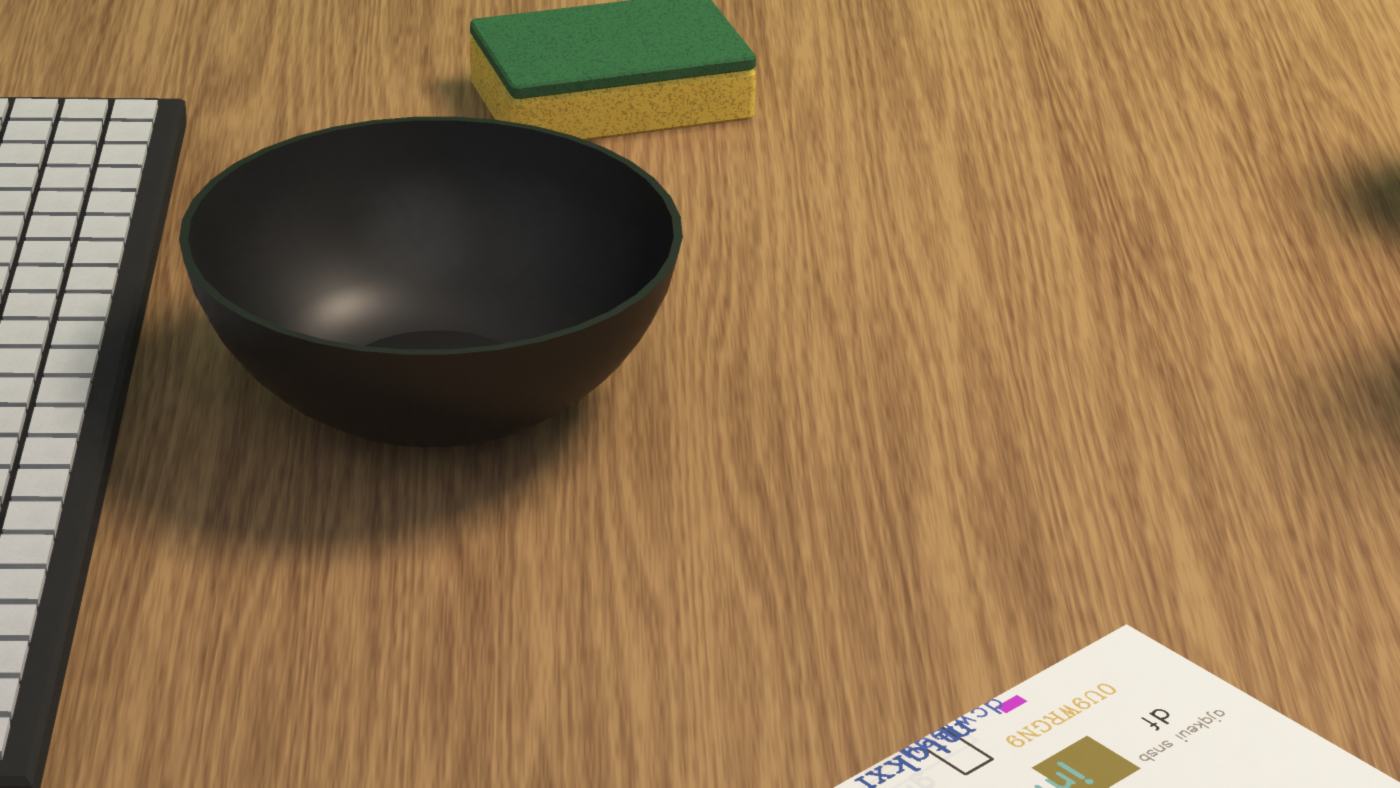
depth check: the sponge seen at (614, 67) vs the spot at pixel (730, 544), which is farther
sponge seen at (614, 67)

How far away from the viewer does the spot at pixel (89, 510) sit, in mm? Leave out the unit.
1094

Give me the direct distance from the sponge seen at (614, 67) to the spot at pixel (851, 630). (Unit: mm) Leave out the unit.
348

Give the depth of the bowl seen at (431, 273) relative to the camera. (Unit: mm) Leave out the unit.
1227

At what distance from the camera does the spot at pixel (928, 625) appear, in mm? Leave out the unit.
1074

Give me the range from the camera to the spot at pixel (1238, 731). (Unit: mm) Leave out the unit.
1030

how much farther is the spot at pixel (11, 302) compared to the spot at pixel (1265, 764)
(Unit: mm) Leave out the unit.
182

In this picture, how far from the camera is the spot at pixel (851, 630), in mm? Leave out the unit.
1070

